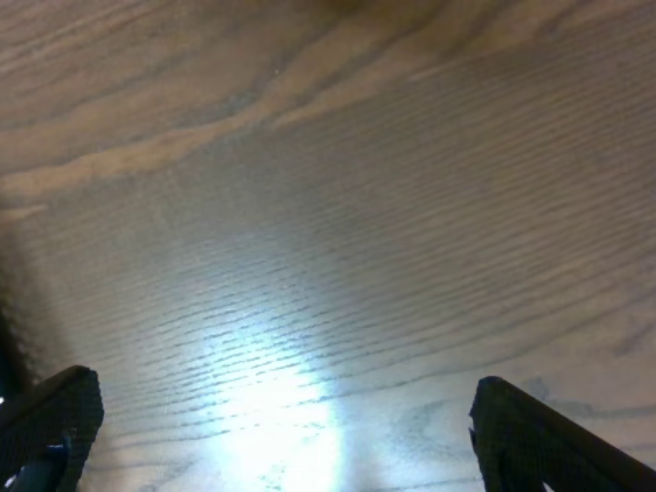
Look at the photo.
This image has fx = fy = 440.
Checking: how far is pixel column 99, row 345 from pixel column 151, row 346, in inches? 1.3 inches
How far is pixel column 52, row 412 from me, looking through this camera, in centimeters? 7.5 centimeters
